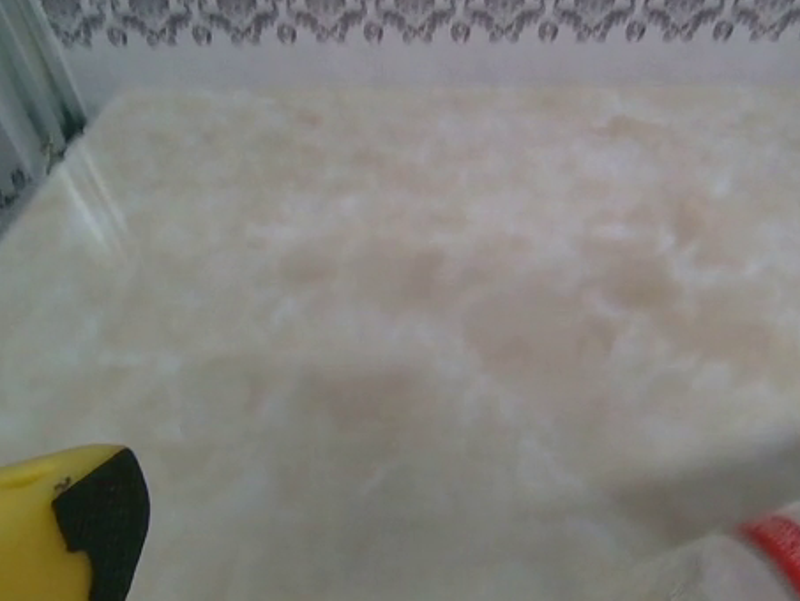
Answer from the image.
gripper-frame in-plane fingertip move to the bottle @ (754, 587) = 7.4 centimeters right / 9.9 centimeters down
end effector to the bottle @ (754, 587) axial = 5.8 centimeters
